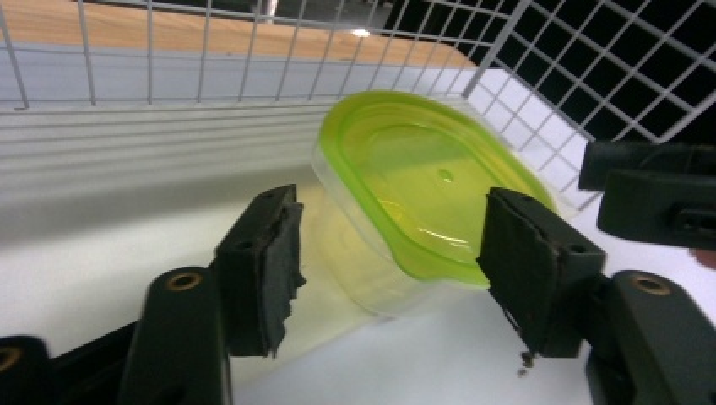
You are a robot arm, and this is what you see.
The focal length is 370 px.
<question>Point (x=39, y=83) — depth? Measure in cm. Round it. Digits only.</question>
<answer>18</answer>
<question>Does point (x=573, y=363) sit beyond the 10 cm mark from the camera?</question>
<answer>yes</answer>
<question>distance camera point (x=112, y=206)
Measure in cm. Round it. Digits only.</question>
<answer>15</answer>
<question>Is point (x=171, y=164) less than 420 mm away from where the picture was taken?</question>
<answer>yes</answer>
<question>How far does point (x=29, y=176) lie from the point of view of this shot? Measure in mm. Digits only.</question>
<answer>147</answer>
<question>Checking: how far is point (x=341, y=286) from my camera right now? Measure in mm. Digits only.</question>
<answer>171</answer>
